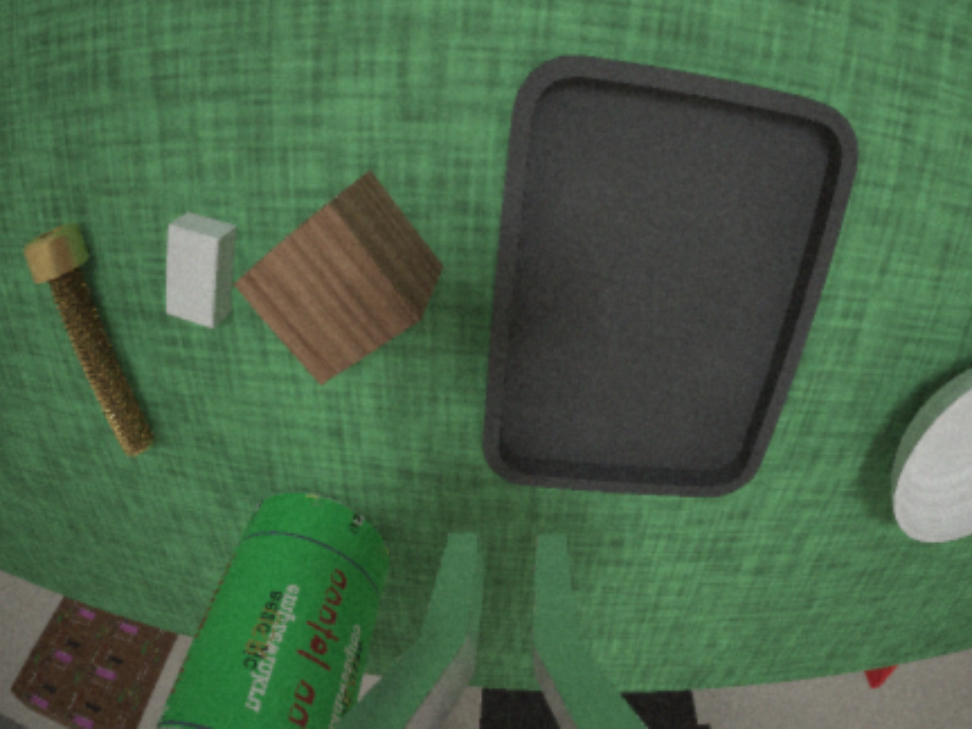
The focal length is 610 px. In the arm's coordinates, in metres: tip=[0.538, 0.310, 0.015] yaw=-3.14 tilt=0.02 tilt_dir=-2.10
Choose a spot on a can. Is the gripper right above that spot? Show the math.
Can: pixel (284, 622)
Where the gripper would land: (525, 329)
Gap right in the image ≈ -0.083 m
Gap up in the image ≈ -0.078 m
Image right, in the arm's axes = (cos(yaw), sin(yaw)) = (cos(-3.14), sin(-3.14)) = (-1.000, -0.002)
Image up, in the arm's axes = (-sin(yaw), cos(yaw)) = (0.002, -1.000)
Move = gap right × image right + gap up × image up = -0.083 × (-1.000, -0.002) + (-0.078) × (0.002, -1.000) = (0.083, 0.078) m
New position = tip + move = (0.538, 0.310) + (0.083, 0.078) = (0.621, 0.388) m
Distance to move = √(0.083² + 0.078²) = 0.114 m
Lined up (within 0.02 m)? 0.114 ≥ 0.02, so no
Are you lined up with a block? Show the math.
Block: pixel (345, 280)
Where the gripper would land: (525, 329)
Gap right in the image ≈ -0.045 m
Gap up in the image ≈ 0.033 m
Image right, in the arm's axes = (cos(yaw), sin(yaw)) = (cos(-3.14), sin(-3.14)) = (-1.000, -0.002)
Image up, in the arm's axes = (-sin(yaw), cos(yaw)) = (0.002, -1.000)
Move = gap right × image right + gap up × image up = -0.045 × (-1.000, -0.002) + 0.033 × (0.002, -1.000) = (0.045, -0.033) m
New position = tip + move = (0.538, 0.310) + (0.045, -0.033) = (0.583, 0.277) m
Distance to move = √(0.045² + (-0.033)²) = 0.056 m
Lined up (within 0.02 m)? 0.056 ≥ 0.02, so no
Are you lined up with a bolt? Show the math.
Bolt: pixel (86, 331)
Where the gripper would land: (525, 329)
Gap right in the image ≈ -0.168 m
Gap up in the image ≈ 0.007 m
Image right, in the arm's axes = (cos(yaw), sin(yaw)) = (cos(-3.14), sin(-3.14)) = (-1.000, -0.002)
Image up, in the arm's axes = (-sin(yaw), cos(yaw)) = (0.002, -1.000)
Move = gap right × image right + gap up × image up = -0.168 × (-1.000, -0.002) + 0.007 × (0.002, -1.000) = (0.168, -0.007) m
New position = tip + move = (0.538, 0.310) + (0.168, -0.007) = (0.706, 0.303) m
Distance to move = √(0.168² + (-0.007)²) = 0.168 m
Lined up (within 0.02 m)? 0.168 ≥ 0.02, so no
